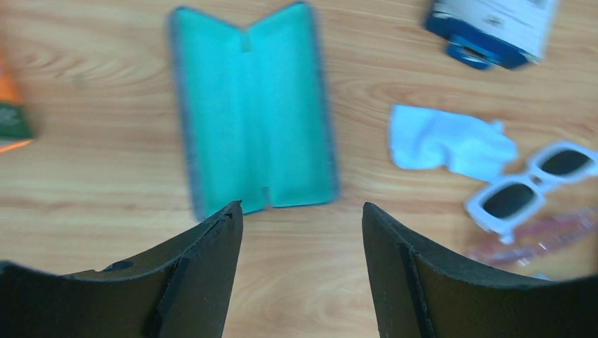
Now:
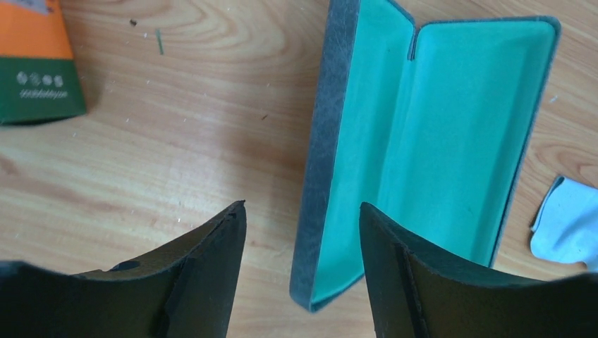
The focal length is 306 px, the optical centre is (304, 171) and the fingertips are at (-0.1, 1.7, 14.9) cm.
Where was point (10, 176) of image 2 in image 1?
out of view
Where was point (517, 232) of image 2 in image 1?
[378, 153]
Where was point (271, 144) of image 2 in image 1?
[168, 130]
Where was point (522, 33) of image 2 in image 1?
[294, 15]
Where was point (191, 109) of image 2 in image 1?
[108, 120]
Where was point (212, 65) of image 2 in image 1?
[118, 89]
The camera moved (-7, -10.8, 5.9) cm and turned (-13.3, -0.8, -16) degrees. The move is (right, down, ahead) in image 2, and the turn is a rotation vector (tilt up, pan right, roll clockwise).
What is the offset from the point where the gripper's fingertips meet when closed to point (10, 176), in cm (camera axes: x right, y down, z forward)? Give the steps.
Same point in image 1: out of view, so can't triangulate
Estimated depth: about 17.5 cm
Right of the camera: about -17.0 cm
Down from the camera: about 0.3 cm
From the fingertips = (right, down, depth) - fingertips = (-17.0, 0.3, 17.5) - (-0.1, 1.7, 14.9) = (-16.9, -1.4, 2.6) cm
Between the fingers? no
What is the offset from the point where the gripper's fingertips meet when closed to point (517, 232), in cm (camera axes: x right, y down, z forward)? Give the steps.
Same point in image 1: (378, 153)
Lens distortion: small
Without the rotation = (378, 153) rotated by (13.3, 0.8, 16) degrees = (397, 103)
Parallax in y = 103 - 232 = -129 px
Pixels from centre = 103 - 171 = -68 px
Depth = (focal length * move down - pixels from centre * move ahead) / parallax = (306 * (-10.8) - (-68) * 5.9) / (-129) = (-3304.8 - (-401.2)) / (-129) = -2903.6 / (-129) = 22.5 cm
Right of the camera: about 15.9 cm
Down from the camera: about 4.5 cm
From the fingertips = (right, down, depth) - fingertips = (15.9, 4.5, 22.5) - (-0.1, 1.7, 14.9) = (16.0, 2.8, 7.6) cm
Between the fingers? no
